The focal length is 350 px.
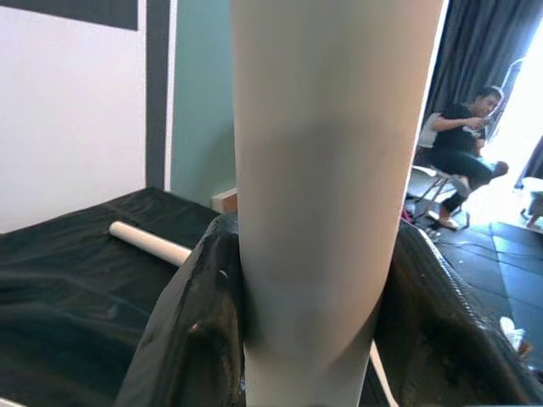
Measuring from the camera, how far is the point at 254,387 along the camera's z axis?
3.09 inches

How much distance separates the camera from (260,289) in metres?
0.069

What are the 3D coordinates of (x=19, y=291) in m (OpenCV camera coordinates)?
(-0.335, 0.117, 0.448)

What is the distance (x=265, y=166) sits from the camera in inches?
2.38

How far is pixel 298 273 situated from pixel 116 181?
88.3cm

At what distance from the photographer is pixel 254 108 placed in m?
0.059

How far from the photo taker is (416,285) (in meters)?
0.061

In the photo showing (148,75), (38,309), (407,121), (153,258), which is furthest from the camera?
(148,75)

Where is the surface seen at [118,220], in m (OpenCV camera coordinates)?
(-0.331, 0.038, 0.724)

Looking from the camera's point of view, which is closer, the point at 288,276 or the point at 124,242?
the point at 288,276

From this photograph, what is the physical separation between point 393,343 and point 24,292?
0.527m

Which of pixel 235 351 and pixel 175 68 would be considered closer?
pixel 235 351

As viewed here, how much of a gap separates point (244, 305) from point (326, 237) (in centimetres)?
2.4

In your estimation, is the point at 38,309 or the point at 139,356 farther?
the point at 38,309

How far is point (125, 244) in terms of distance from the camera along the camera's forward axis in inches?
24.33

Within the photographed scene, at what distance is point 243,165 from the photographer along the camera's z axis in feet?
0.208

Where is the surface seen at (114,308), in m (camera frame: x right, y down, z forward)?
(-0.213, 0.141, 0.455)

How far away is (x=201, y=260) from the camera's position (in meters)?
0.067

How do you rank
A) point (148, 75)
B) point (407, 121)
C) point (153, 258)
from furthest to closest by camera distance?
1. point (148, 75)
2. point (153, 258)
3. point (407, 121)

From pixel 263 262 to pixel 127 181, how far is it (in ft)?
2.947

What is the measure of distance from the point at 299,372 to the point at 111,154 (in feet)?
2.810

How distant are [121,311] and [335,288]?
1.503 feet

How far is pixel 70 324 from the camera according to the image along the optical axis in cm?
41.2
